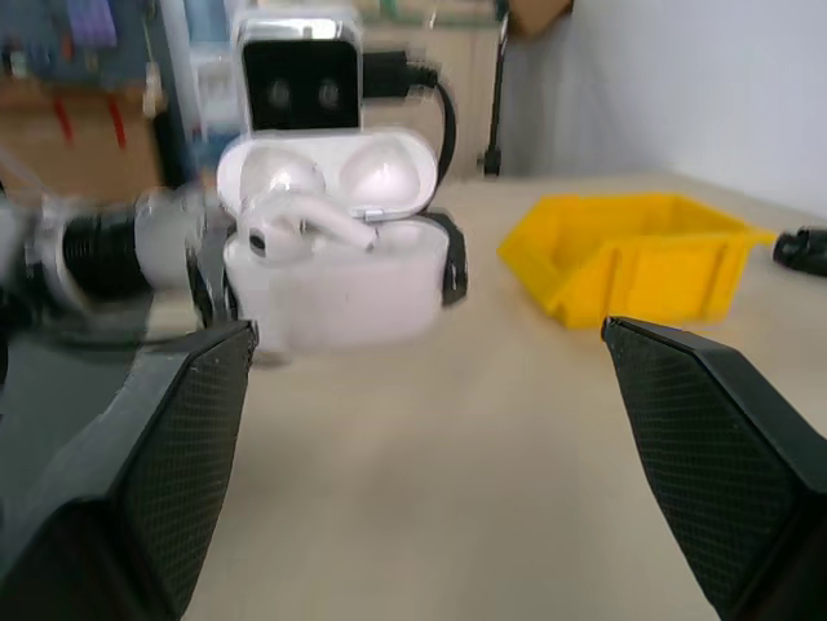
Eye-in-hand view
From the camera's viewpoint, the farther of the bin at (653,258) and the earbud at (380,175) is the bin.
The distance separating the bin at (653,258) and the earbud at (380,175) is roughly 27.8 cm.
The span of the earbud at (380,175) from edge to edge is 2.5 cm.
